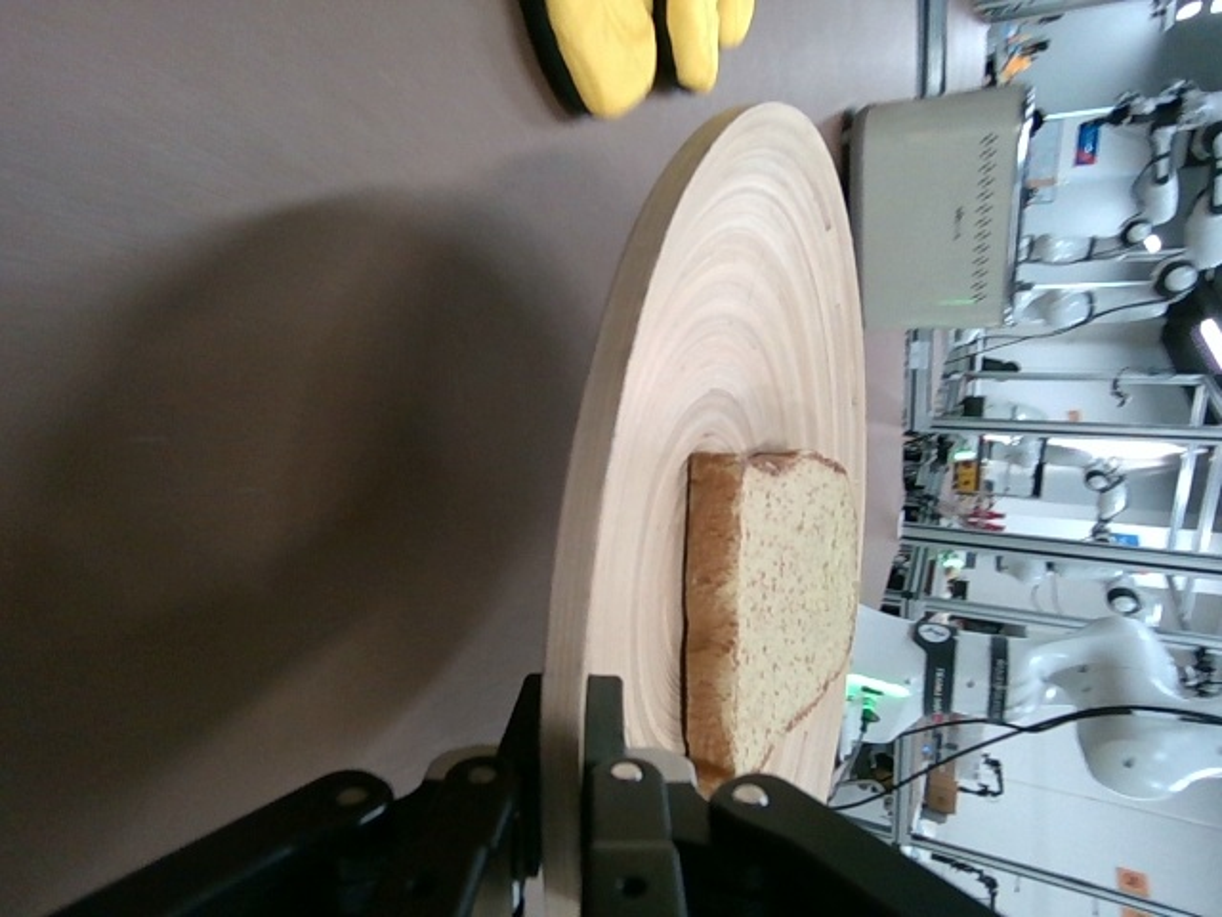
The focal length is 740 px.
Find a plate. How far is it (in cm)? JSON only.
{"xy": [745, 344], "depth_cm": 25.8}
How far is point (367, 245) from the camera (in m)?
0.213
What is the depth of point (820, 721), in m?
0.312
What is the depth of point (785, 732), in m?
0.277
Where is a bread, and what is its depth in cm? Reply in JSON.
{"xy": [774, 595], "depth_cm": 26.0}
